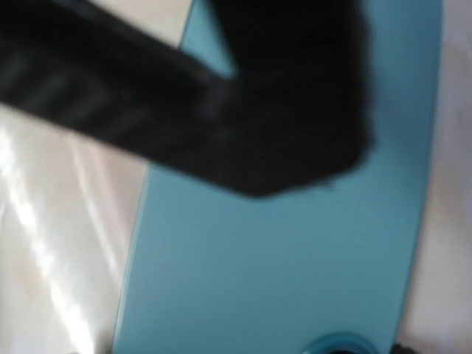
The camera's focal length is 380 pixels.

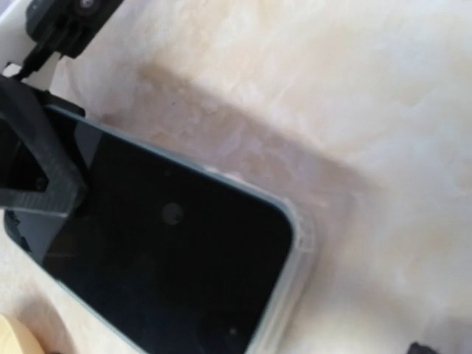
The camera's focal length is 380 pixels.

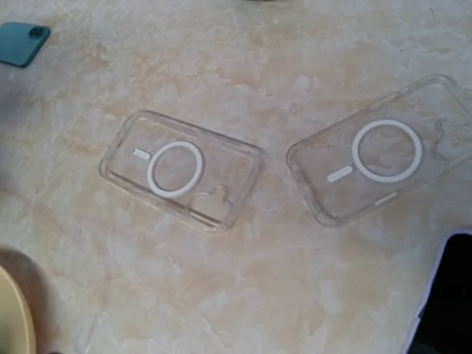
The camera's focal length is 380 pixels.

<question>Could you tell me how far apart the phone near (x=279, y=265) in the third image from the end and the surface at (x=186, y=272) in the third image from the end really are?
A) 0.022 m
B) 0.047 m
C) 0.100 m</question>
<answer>A</answer>
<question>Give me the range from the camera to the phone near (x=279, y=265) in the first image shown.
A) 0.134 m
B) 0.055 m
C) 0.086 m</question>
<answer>C</answer>
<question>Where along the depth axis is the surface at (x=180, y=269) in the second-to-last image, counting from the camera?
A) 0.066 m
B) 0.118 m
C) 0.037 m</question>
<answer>B</answer>
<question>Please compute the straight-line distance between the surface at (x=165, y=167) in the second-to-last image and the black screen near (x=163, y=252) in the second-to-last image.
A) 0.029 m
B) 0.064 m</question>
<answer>A</answer>
